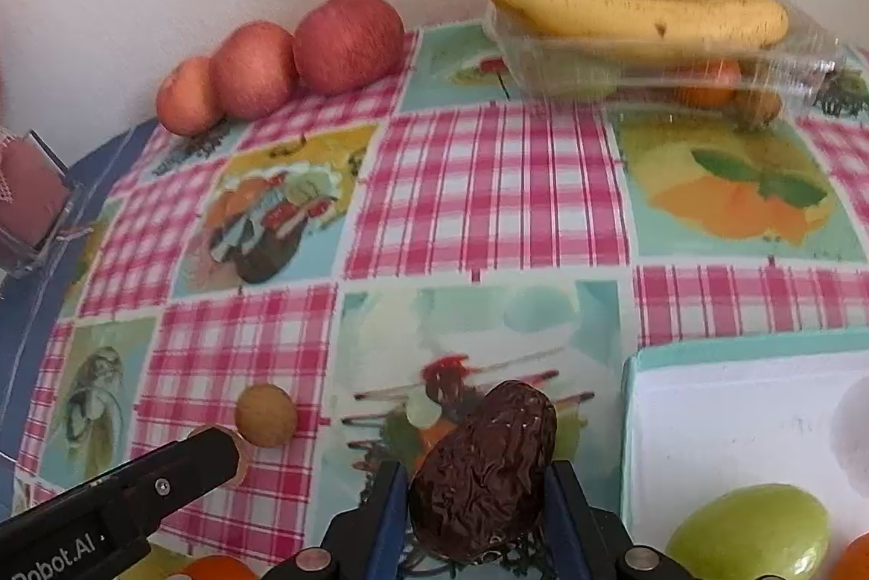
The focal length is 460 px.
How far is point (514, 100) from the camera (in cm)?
23.2
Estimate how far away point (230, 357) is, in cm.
19.5
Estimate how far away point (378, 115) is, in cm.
24.9
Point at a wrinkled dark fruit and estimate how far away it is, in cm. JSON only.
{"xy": [474, 498], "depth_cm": 11.2}
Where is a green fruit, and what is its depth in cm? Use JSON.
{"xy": [768, 528], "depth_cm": 9.3}
